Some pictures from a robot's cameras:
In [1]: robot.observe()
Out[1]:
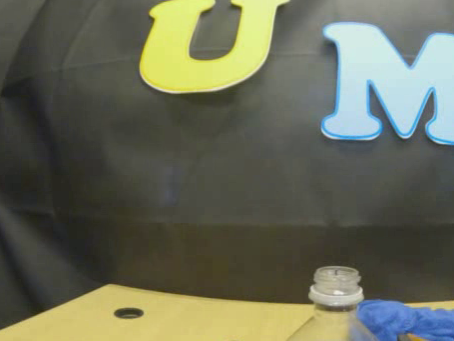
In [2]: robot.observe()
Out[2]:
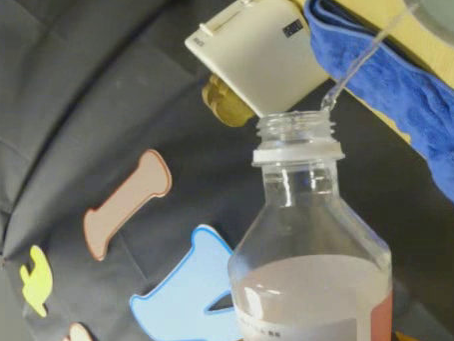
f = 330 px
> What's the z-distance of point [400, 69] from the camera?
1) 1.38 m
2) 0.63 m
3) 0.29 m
3) 0.29 m
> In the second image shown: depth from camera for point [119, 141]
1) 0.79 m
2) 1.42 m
1) 0.79 m
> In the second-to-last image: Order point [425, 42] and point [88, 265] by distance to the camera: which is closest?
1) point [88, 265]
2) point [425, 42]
2) point [425, 42]
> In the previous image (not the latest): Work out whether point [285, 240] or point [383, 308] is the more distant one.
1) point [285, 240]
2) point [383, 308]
1) point [285, 240]
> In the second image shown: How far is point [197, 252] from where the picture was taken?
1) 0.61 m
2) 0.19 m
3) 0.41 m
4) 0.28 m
1) 0.61 m
